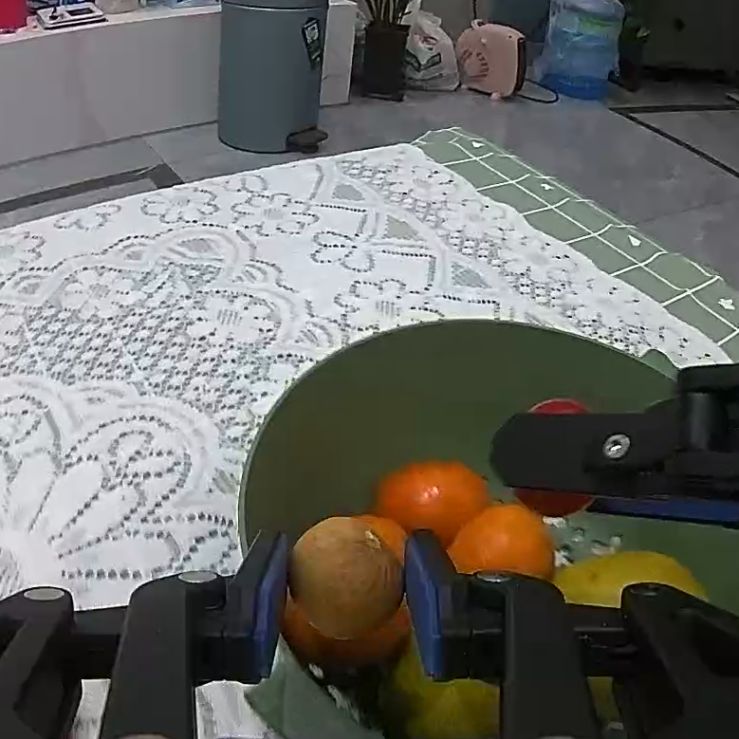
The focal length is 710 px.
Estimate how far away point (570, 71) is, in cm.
223.9
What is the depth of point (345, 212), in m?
0.527
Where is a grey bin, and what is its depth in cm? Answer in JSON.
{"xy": [273, 17], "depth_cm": 140.7}
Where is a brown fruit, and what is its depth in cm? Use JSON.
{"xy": [347, 574], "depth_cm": 14.1}
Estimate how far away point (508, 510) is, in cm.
25.7
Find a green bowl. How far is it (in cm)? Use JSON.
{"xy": [426, 390], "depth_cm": 29.4}
